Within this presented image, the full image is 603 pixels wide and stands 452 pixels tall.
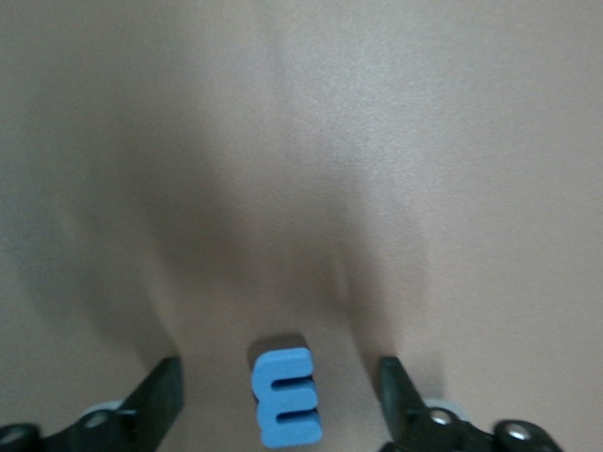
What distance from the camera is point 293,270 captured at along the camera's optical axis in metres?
0.14

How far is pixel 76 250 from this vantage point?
14.0 cm

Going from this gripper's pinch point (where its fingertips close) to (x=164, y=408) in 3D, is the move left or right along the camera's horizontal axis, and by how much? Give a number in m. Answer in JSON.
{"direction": "left", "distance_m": 0.042}

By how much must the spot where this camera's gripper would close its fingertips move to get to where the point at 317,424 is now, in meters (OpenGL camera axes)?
(0.016, -0.014, 0.023)

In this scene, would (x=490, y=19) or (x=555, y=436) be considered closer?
(x=490, y=19)

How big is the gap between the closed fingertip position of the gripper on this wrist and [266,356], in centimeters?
2.6

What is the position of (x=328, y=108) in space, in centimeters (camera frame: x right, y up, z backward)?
(0.9, 4.4, -13.3)

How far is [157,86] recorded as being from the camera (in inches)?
5.19

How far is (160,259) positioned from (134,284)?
1.5cm

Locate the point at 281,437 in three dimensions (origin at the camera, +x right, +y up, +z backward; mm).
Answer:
(-9, -81, -142)

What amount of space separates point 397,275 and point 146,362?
10.5 cm

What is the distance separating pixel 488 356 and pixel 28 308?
183 millimetres

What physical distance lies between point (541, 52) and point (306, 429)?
0.541 ft

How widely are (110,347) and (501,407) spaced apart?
0.524 ft

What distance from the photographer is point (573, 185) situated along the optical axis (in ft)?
0.44

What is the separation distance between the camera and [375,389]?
0.481 ft

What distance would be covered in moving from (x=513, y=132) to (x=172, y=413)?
0.17m

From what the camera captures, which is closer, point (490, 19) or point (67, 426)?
point (490, 19)

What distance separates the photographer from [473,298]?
141 millimetres

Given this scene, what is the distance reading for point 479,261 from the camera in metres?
0.14

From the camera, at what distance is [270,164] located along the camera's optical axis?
135 millimetres

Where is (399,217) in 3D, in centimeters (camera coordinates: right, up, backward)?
(3.6, 0.5, -13.7)

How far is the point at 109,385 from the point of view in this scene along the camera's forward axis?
0.482 ft

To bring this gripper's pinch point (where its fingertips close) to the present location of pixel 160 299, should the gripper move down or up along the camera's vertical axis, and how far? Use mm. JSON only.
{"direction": "up", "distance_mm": 35}
